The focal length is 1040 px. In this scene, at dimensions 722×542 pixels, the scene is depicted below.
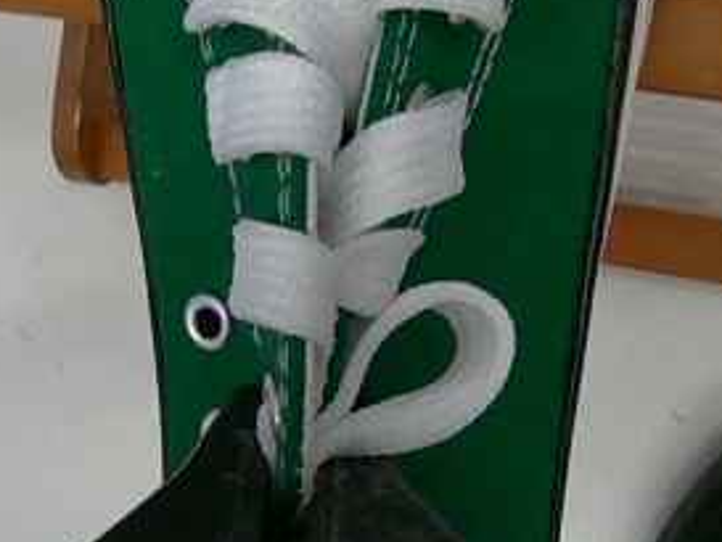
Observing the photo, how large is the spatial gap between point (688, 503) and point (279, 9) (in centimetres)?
26.4

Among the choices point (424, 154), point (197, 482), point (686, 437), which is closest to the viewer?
point (197, 482)

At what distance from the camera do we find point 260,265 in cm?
11.9

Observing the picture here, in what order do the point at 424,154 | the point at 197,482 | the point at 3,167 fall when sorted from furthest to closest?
the point at 3,167, the point at 424,154, the point at 197,482

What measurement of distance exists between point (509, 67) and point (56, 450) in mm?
324

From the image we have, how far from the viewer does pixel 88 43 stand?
350 mm

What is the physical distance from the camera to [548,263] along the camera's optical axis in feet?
0.450

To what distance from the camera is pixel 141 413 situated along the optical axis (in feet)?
1.296

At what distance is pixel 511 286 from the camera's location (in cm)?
13.6

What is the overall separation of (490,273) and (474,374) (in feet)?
0.043

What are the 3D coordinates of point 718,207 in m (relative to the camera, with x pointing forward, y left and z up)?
(0.328, -0.112, 0.020)

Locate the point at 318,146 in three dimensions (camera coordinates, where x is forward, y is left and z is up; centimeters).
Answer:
(11.9, 0.5, 1.4)

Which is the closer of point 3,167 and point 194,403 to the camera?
point 194,403

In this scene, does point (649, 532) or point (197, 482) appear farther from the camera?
point (649, 532)

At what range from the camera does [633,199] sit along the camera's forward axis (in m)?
0.331

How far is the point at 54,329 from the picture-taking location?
40.1 cm

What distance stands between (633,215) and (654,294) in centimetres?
3.4

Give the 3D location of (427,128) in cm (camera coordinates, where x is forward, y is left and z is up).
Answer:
(12.4, -0.8, 1.7)

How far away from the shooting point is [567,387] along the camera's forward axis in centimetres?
14.5

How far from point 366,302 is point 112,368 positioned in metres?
0.290

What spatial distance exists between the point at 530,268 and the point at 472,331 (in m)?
0.012

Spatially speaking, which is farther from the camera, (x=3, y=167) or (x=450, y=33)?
(x=3, y=167)

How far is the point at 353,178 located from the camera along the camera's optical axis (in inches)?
4.81
